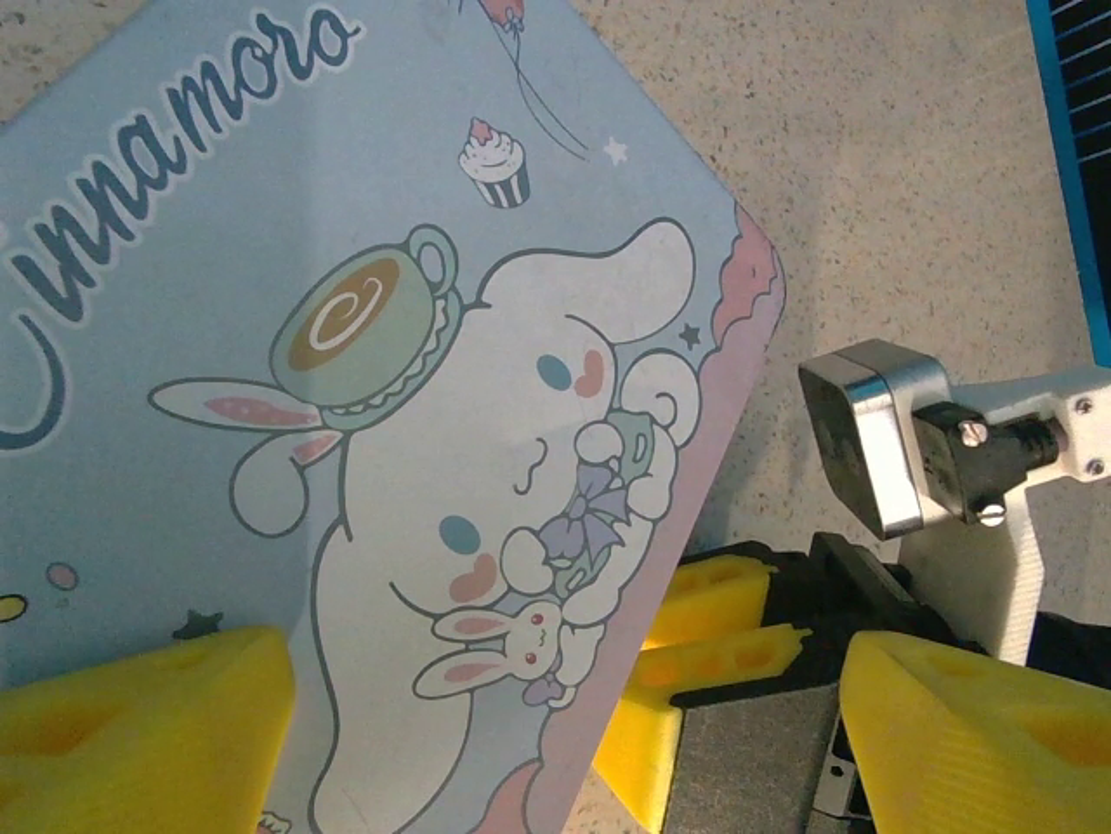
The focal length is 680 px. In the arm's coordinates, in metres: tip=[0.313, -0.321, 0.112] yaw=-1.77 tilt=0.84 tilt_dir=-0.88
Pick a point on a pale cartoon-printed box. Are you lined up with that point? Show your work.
Pale cartoon-printed box: pixel (391, 320)
Going straight down, the gripper lands at: (494, 641)
Offset right in the picture: about -0.019 m
Offset up in the picture: about 0.051 m
Picture right, in the arm's axes = (cos(yaw), sin(yaw)) = (cos(-1.77), sin(-1.77)) = (-0.198, -0.980)
Picture up, in the arm's axes = (-sin(yaw), cos(yaw)) = (0.980, -0.198)
Move = offset right * picture right + offset up * picture up = -0.019 * (-0.198, -0.980) + 0.051 * (0.980, -0.198) = (0.054, 0.009) m
Goal = tip + move = (0.313, -0.321) + (0.054, 0.009) = (0.367, -0.312) m
Distance to move = sqrt(0.054^2 + 0.009^2) = 0.055 m
Lined up (within 0.02 m)? 0.055 >= 0.02, so no
